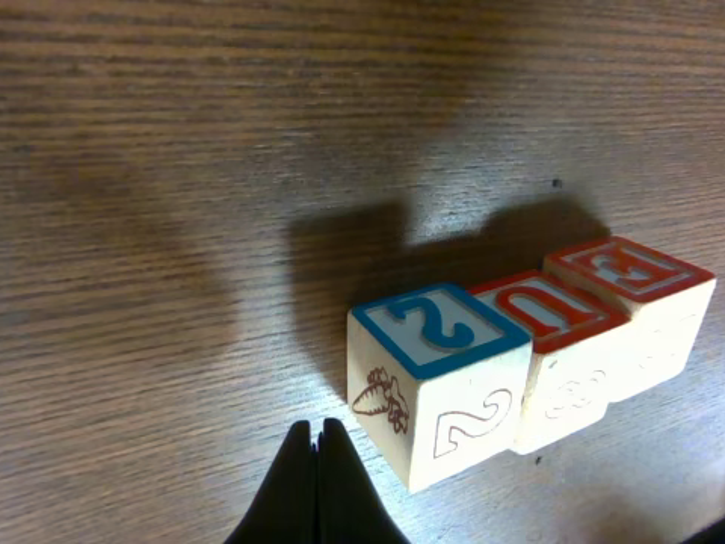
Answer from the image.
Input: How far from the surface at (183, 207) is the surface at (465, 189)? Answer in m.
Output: 0.065 m
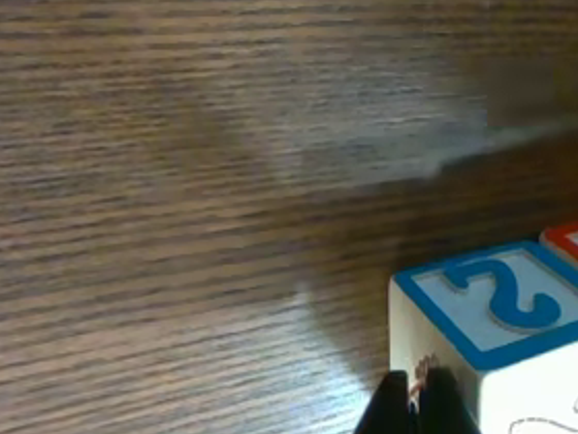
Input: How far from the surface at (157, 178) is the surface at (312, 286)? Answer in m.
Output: 0.030 m
